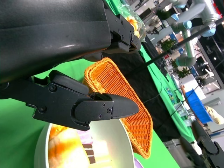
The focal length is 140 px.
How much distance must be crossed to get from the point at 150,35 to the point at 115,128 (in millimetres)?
1500

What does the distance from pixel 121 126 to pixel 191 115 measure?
890 millimetres

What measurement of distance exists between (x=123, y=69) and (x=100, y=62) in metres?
0.613

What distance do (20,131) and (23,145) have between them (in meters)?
0.023

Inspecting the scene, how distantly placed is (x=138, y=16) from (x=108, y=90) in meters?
0.817

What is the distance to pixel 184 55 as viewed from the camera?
1.490 meters

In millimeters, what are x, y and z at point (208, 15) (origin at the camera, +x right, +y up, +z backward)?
(990, 722, -1418)

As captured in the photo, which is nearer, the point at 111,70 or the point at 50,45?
the point at 50,45

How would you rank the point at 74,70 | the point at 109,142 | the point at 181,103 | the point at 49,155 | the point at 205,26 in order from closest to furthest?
1. the point at 49,155
2. the point at 109,142
3. the point at 74,70
4. the point at 181,103
5. the point at 205,26

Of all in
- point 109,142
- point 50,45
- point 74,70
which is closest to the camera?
point 50,45

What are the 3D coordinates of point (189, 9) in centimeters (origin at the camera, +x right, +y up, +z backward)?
(79.7, 79.5, -143.9)

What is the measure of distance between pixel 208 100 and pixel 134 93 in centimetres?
124.2

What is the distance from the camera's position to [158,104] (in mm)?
958

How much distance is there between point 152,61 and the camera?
917 mm

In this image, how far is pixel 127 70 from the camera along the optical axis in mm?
1008

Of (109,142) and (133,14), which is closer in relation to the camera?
(109,142)

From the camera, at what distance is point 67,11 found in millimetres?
54

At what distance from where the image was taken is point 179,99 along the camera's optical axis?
125.5cm

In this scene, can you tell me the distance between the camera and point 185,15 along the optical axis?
141.9 centimetres

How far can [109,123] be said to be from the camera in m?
0.323

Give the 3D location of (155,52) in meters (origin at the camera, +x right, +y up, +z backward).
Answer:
(0.408, 0.313, -1.358)

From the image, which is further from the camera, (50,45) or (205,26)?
(205,26)

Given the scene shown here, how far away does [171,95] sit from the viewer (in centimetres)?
106.1
